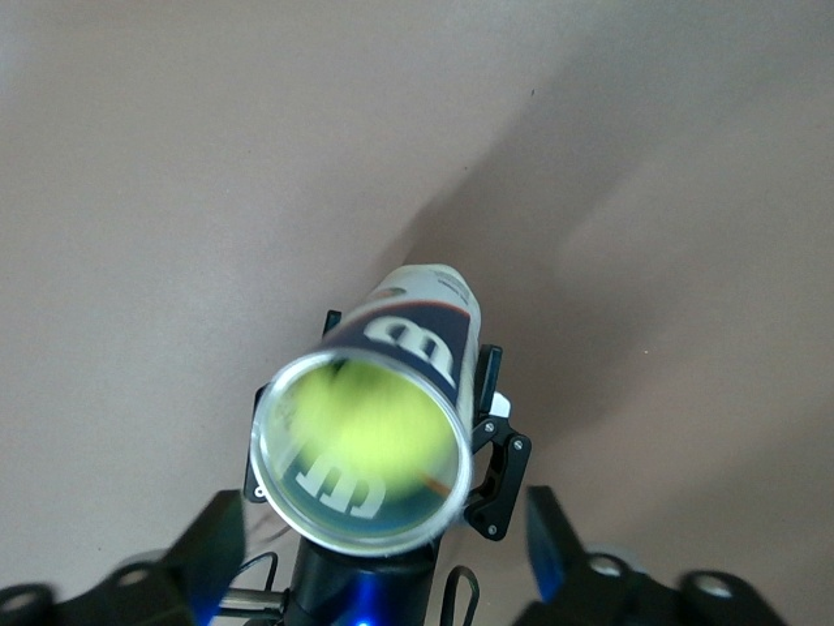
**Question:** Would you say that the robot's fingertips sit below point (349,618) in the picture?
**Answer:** Nope

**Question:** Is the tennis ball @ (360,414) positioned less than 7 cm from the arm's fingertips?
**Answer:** Yep

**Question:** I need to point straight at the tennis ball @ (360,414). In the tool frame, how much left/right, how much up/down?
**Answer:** Left by 1 cm, up by 2 cm

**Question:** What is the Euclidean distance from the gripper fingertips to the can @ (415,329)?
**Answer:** 6 cm

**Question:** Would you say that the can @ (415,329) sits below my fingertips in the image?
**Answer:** Nope

